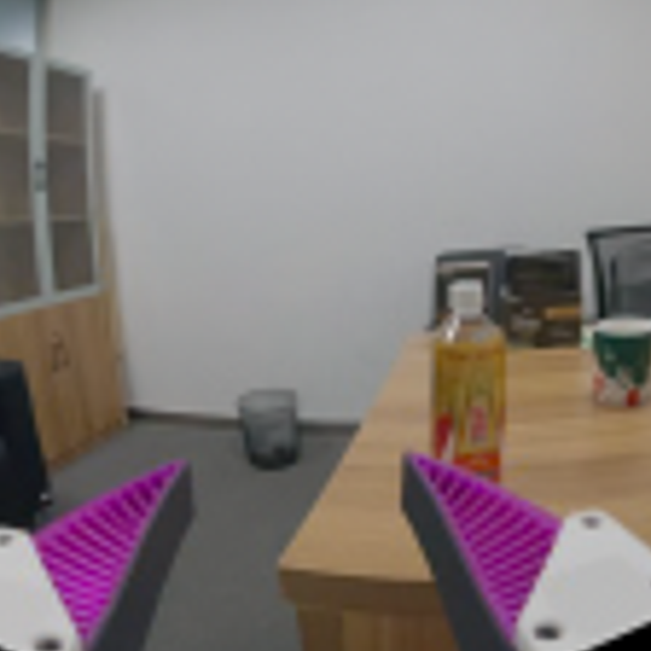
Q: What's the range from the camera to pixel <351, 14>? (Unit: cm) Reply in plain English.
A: Close to 183 centimeters.
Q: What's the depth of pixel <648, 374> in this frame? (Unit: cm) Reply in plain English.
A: Around 53 centimeters.
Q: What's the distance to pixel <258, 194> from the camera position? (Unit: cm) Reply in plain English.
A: About 212 centimeters.
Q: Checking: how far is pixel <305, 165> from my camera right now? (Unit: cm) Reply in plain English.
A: I'd estimate 204 centimeters.
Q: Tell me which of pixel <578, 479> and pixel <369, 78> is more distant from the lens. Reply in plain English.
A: It's pixel <369, 78>.
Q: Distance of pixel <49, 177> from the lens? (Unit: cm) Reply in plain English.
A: 188 centimeters or so.
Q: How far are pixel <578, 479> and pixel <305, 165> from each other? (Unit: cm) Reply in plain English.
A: approx 185 centimeters
